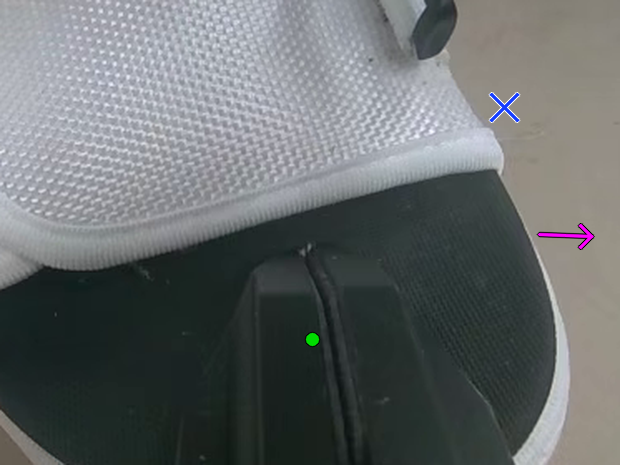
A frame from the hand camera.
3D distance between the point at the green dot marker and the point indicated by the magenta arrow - 79 millimeters
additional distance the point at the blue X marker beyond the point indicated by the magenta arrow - 23 millimeters
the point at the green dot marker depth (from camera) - 67 millimeters
